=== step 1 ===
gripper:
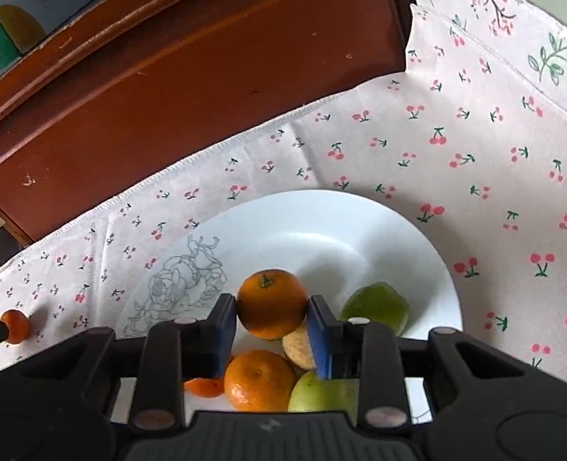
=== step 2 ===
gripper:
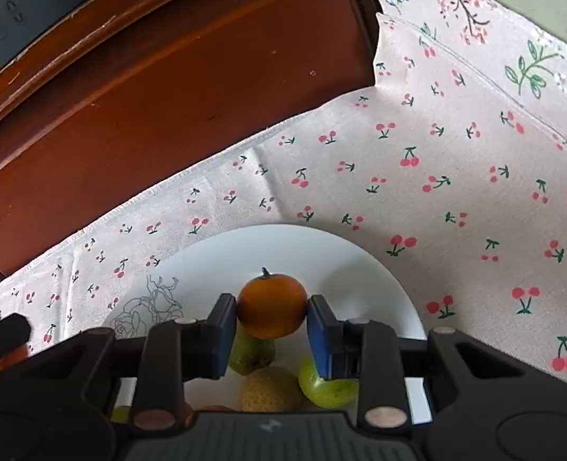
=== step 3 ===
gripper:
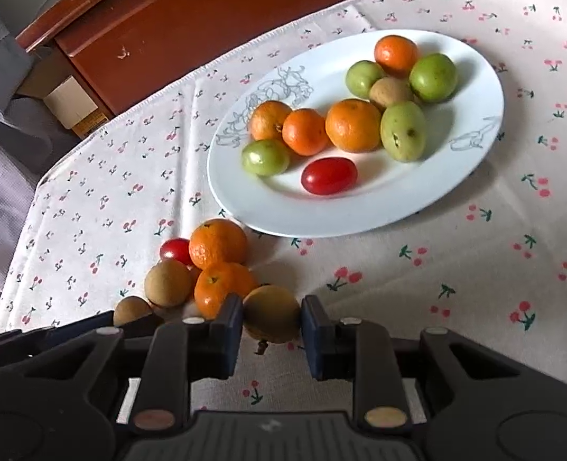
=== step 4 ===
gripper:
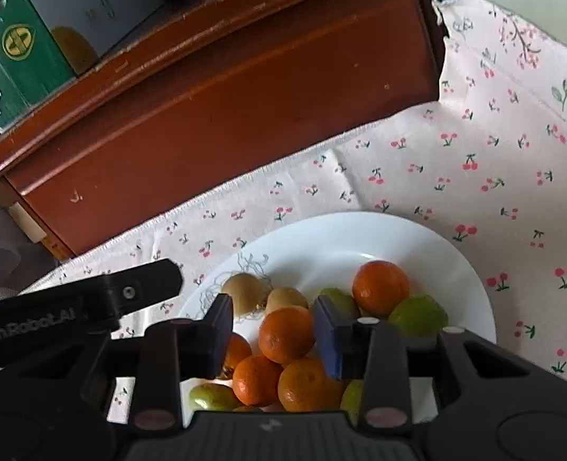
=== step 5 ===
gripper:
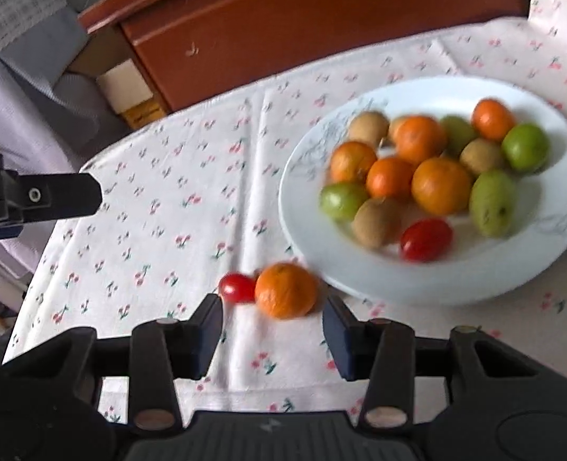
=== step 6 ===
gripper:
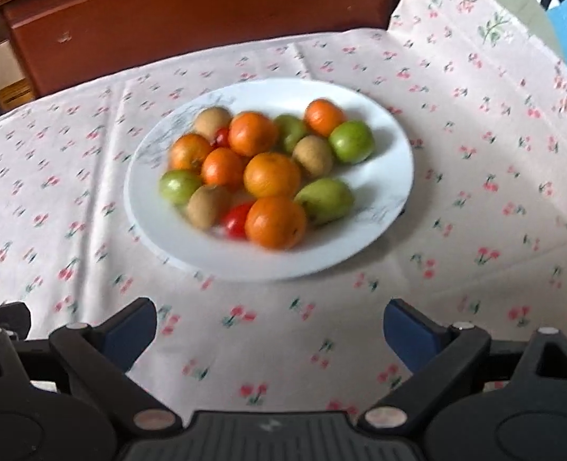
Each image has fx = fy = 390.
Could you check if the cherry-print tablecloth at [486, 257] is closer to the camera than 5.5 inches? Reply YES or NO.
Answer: NO.
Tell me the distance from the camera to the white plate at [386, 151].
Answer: The depth at the white plate at [386, 151] is 10.8 inches.
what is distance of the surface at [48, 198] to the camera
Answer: The depth at the surface at [48, 198] is 11.5 inches.
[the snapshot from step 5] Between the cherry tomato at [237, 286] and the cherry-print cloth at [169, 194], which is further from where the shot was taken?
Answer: Comparing the cherry-print cloth at [169, 194] with the cherry tomato at [237, 286], the object at greater depth is the cherry-print cloth.
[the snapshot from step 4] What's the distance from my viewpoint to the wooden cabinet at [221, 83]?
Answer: The wooden cabinet at [221, 83] is at a depth of 12.2 inches.
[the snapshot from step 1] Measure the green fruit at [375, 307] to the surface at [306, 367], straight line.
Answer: A string stretched from the green fruit at [375, 307] to the surface at [306, 367] would measure 1.6 inches.
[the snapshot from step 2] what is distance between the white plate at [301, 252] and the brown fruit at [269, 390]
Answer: The real-world distance between the white plate at [301, 252] and the brown fruit at [269, 390] is approximately 3.4 inches.
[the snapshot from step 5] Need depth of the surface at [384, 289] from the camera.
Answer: The surface at [384, 289] sits 7.6 inches from the camera.
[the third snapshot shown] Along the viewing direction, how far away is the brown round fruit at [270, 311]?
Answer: The distance from the camera to the brown round fruit at [270, 311] comes out to 5.5 inches.
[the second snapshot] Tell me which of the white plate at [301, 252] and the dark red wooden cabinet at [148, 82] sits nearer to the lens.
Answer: Out of the white plate at [301, 252] and the dark red wooden cabinet at [148, 82], closest to the camera is the white plate.
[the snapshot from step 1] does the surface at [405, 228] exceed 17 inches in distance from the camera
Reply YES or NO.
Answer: NO.
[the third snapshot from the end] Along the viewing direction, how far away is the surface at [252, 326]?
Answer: Looking through the camera, the surface at [252, 326] is about 10.1 inches away.
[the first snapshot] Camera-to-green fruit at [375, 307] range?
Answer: The green fruit at [375, 307] appears at a camera distance of 6.7 inches.
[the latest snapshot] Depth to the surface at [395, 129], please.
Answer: Seen from the camera, the surface at [395, 129] lies at a depth of 11.1 inches.
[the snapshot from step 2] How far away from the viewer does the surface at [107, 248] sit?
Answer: Seen from the camera, the surface at [107, 248] lies at a depth of 12.3 inches.
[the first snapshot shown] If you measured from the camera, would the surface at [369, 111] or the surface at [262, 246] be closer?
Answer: Weighing the surface at [369, 111] against the surface at [262, 246] for camera distance, the nearer is the surface at [262, 246].
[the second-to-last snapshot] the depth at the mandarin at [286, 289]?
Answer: The range from the camera to the mandarin at [286, 289] is 8.1 inches.
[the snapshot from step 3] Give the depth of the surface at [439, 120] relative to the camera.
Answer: The distance from the camera to the surface at [439, 120] is 8.6 inches.
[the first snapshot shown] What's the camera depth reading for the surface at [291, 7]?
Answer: Relative to the camera, the surface at [291, 7] sits at a depth of 10.6 inches.
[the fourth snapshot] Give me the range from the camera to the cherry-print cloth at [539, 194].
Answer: Along the camera's viewing axis, the cherry-print cloth at [539, 194] is 9.1 inches out.
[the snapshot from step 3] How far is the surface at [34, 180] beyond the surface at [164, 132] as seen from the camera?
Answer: Compared with the surface at [164, 132], the surface at [34, 180] is farther from the lens by 6.9 inches.
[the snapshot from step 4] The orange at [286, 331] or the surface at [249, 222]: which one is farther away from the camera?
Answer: Of the orange at [286, 331] and the surface at [249, 222], the one sitting further away is the surface at [249, 222].
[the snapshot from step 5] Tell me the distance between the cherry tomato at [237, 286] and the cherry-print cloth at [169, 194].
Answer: Measured in 3D, the distance from the cherry tomato at [237, 286] to the cherry-print cloth at [169, 194] is 6.1 inches.
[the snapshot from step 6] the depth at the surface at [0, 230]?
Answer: The surface at [0, 230] is at a depth of 10.8 inches.
